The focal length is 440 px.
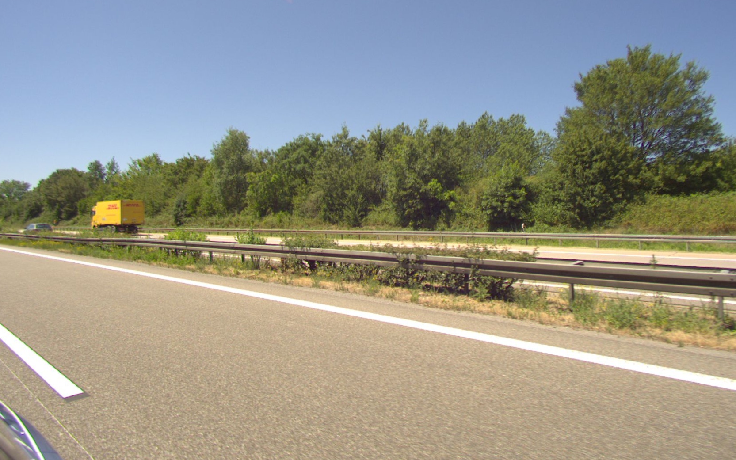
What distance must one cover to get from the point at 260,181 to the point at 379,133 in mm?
16998

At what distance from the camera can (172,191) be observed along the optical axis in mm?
72816

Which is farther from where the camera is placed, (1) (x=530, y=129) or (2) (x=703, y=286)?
(1) (x=530, y=129)

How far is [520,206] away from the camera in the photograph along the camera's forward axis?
101 ft

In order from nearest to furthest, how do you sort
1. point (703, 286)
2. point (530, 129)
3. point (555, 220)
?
point (703, 286), point (555, 220), point (530, 129)

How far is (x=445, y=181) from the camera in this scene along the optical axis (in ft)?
119

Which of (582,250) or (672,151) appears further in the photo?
(672,151)

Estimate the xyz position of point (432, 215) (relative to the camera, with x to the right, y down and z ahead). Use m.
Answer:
(5.41, -1.19, 36.52)

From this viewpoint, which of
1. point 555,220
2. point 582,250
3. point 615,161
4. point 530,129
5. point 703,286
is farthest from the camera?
point 530,129

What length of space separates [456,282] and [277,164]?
45.4 m

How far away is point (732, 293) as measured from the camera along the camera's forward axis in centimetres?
566

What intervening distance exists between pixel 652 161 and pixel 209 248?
30.6 metres

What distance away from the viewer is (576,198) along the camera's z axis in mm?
28211

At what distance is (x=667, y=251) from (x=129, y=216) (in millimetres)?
48968

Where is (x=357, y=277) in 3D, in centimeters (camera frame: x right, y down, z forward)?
(-25, 112, 1065)

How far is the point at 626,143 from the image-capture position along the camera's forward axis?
27.7 metres

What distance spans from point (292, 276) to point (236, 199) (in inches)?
1977

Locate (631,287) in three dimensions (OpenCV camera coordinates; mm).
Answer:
(3896, 831, 6492)

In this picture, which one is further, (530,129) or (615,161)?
(530,129)

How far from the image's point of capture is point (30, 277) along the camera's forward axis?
40.3ft

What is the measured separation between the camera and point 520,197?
1234 inches

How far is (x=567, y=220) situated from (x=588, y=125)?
699 cm

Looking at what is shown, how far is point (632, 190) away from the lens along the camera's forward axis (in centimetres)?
2860
